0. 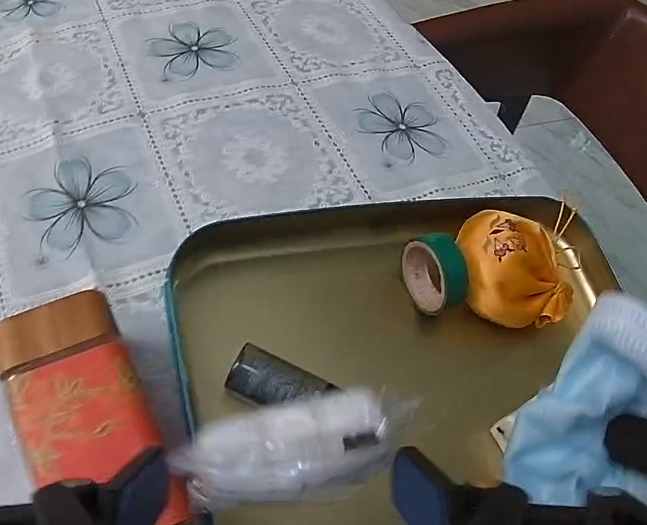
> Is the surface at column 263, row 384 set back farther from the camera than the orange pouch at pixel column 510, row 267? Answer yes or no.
No
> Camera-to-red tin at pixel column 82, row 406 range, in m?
0.221 m
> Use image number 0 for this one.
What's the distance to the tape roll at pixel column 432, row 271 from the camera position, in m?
0.355 m
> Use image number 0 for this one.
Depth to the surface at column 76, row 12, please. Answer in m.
0.454 m
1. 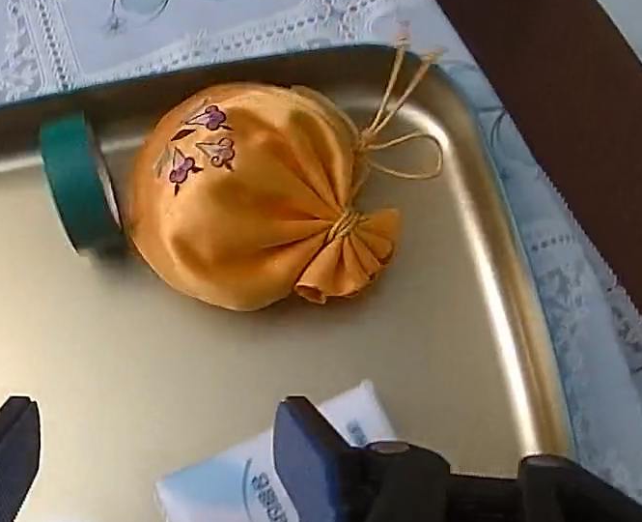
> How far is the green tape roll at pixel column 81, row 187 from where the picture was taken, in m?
0.231 m
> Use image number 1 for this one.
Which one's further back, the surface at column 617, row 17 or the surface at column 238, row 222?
The surface at column 617, row 17
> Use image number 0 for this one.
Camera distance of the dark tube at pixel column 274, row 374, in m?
0.288 m
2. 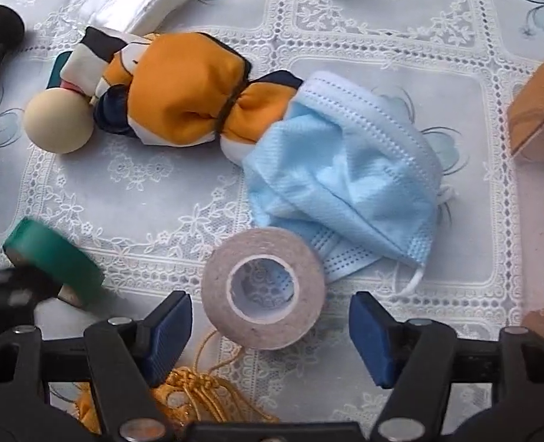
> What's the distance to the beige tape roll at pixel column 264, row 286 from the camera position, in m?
0.179 m
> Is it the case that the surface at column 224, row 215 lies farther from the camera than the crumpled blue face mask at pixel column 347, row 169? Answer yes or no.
Yes
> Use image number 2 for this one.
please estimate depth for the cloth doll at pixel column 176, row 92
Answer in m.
0.184 m
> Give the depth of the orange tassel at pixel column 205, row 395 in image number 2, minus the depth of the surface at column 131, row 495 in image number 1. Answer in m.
-0.066 m
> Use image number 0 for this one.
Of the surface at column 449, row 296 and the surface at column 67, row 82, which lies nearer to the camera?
The surface at column 449, row 296
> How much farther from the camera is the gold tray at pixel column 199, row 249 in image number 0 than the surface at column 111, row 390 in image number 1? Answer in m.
0.072 m
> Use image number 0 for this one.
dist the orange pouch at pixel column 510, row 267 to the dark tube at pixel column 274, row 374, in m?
0.161 m
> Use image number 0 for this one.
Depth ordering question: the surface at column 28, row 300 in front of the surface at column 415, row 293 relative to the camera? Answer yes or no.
Yes
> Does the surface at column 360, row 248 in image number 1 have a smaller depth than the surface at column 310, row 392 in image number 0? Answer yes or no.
Yes
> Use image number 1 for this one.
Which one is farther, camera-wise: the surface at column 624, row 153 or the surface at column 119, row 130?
The surface at column 624, row 153
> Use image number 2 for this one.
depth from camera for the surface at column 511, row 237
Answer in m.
0.201 m
